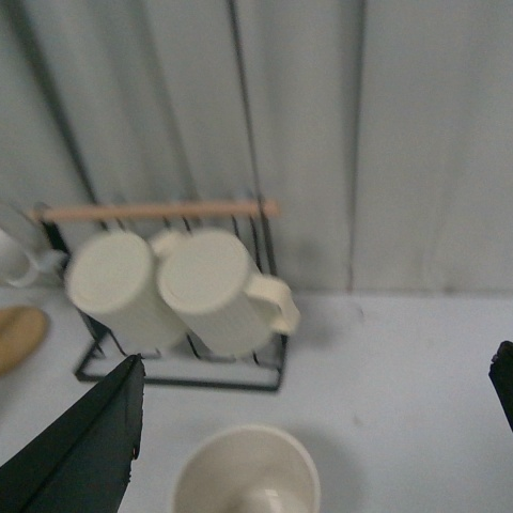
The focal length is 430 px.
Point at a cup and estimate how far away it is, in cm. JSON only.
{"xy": [248, 471], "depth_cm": 30.9}
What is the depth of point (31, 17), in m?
0.368
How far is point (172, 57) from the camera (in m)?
0.346
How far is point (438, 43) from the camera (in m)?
0.314
